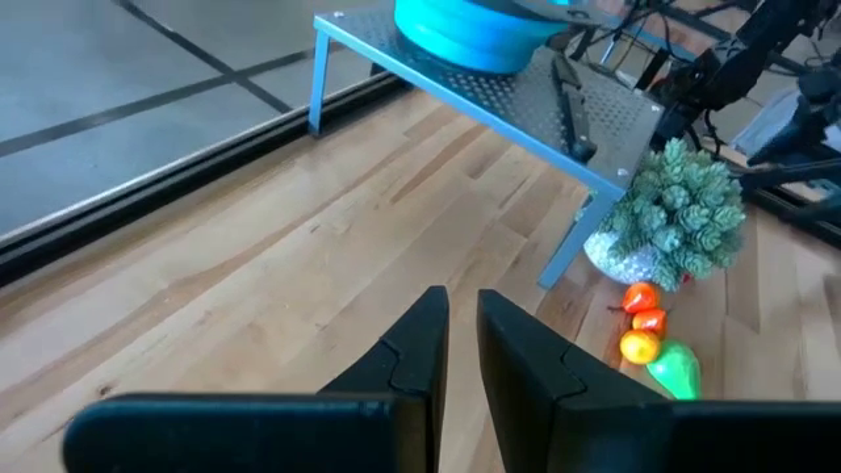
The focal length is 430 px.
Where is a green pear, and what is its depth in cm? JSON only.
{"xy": [676, 369], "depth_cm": 37.6}
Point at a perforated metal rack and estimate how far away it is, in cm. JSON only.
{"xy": [513, 103], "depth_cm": 38.0}
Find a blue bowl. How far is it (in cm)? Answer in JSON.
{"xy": [486, 40], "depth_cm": 35.4}
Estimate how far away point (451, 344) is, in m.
0.354
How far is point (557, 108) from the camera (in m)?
0.399
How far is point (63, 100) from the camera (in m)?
1.677
